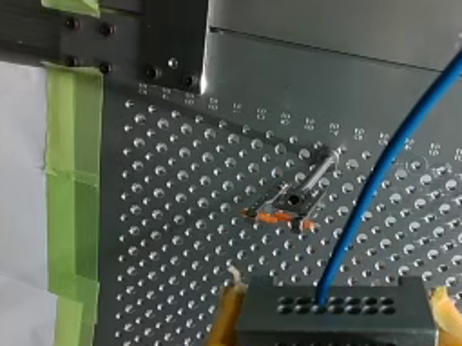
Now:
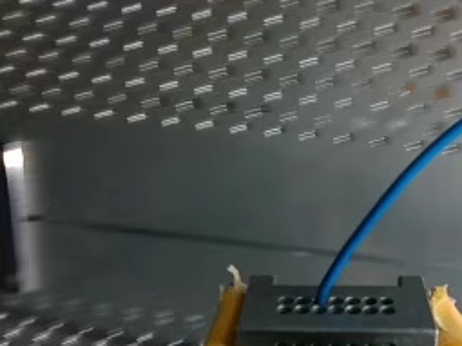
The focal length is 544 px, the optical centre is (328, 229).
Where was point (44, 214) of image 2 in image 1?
[222, 26]
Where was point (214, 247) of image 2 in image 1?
[360, 64]
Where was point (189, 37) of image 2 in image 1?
out of view
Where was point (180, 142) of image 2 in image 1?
out of view
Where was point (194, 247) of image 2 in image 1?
[344, 63]
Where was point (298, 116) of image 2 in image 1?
out of view
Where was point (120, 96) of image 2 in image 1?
out of view
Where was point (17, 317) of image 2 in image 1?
[190, 115]
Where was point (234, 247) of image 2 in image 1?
[377, 65]
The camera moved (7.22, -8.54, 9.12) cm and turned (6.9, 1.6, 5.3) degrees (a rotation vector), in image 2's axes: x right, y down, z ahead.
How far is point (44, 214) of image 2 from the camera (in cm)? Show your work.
Match in image 1: (222, 26)
Lens distortion: small
Corrected for the turn = (222, 26) rotated by (-6.9, -1.6, -5.3) degrees = (195, 108)
Disparity in x = 195 - 44 = 151 px
Pixels from centre = 195 - 328 = -133 px
Depth = (focal length * move right - pixels from centre * move ahead) / disparity = (544 * 7.22 - (-133) * 9.12) / 151 = (3927.68 - (-1212.96)) / 151 = 5140.64 / 151 = 34.0 cm
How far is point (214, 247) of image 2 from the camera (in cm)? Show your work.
Match in image 1: (360, 64)
Lens distortion: small
Corrected for the turn = (360, 64) rotated by (-6.9, -1.6, -5.3) degrees = (332, 132)
Disparity in x = 332 - 214 = 118 px
Pixels from centre = 332 - 328 = 4 px
Depth = (focal length * move right - pixels from centre * move ahead) / disparity = (544 * 7.22 - 4 * 9.12) / 118 = (3927.68 - 36.48) / 118 = 3891.2 / 118 = 33.0 cm
